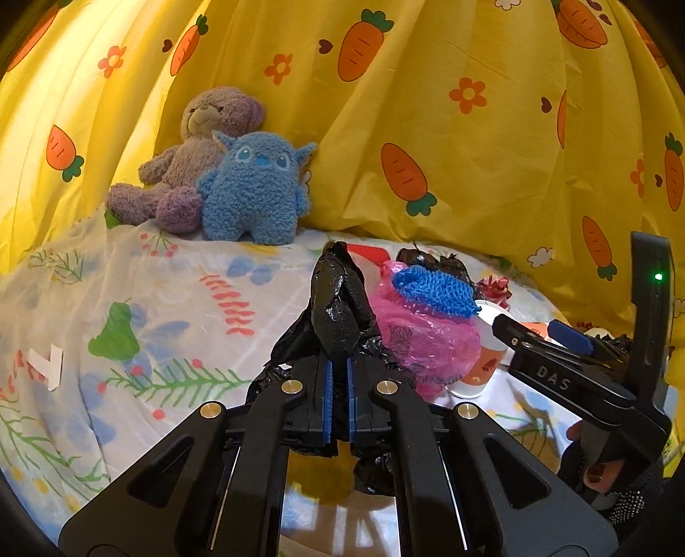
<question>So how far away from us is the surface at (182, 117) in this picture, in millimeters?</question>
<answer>434 millimeters</answer>
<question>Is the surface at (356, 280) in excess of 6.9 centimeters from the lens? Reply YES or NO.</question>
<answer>YES</answer>
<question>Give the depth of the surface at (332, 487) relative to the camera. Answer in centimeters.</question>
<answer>12.7 centimeters</answer>
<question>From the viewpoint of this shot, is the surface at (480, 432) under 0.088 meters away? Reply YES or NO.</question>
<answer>YES</answer>
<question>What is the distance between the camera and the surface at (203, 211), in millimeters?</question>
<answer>379 millimeters</answer>
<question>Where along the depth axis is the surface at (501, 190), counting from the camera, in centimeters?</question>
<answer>40.6 centimeters</answer>
